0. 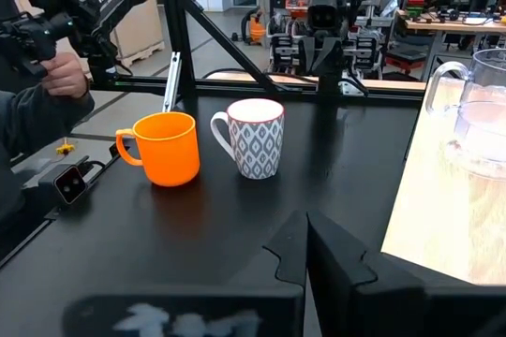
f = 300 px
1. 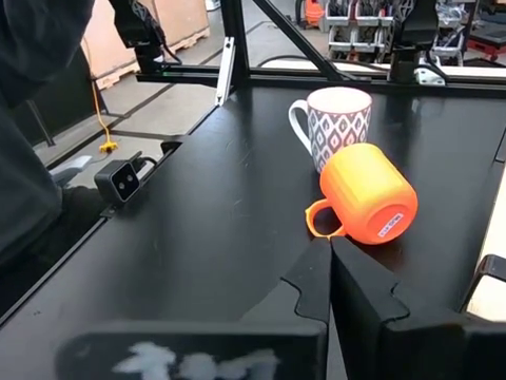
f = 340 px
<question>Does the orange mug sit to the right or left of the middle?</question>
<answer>right</answer>
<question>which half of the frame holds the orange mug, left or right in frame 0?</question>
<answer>left</answer>
